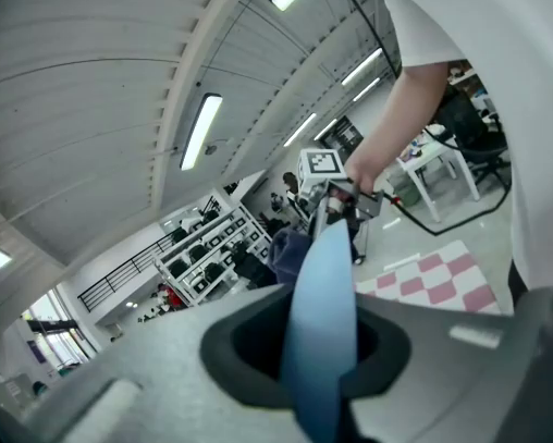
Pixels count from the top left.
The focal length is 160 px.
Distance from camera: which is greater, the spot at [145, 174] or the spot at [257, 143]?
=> spot at [257, 143]
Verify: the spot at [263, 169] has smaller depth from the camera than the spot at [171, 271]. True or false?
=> False.
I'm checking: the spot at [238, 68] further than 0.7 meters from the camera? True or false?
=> True.
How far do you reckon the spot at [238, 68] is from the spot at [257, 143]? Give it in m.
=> 2.1
